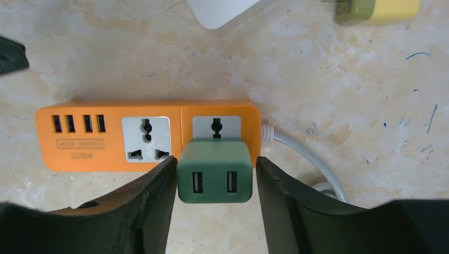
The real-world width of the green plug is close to 4 cm.
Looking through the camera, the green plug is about 12 cm away.
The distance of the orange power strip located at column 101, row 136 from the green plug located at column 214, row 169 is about 9 cm.
